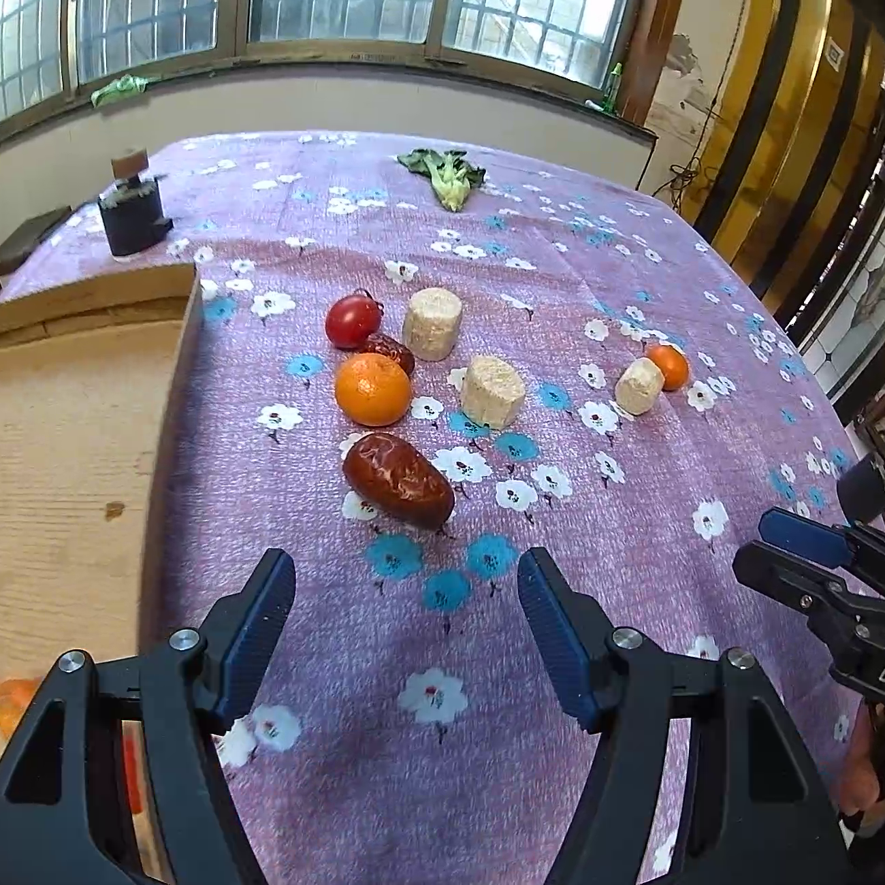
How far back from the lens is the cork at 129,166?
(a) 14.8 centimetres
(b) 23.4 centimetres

b

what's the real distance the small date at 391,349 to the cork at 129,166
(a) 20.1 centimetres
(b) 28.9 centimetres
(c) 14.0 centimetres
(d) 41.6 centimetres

b

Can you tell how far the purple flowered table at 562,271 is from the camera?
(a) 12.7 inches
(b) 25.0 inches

a

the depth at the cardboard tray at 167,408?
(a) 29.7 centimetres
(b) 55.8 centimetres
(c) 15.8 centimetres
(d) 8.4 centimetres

c

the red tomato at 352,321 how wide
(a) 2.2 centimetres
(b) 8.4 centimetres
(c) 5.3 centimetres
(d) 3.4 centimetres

d

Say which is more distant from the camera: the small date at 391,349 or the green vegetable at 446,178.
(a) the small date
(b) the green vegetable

b

